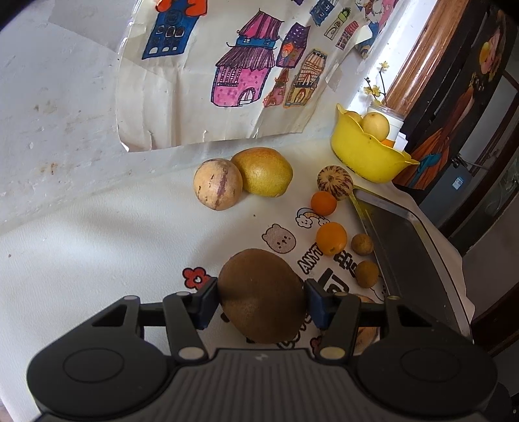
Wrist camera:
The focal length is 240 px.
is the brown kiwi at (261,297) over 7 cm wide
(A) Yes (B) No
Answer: B
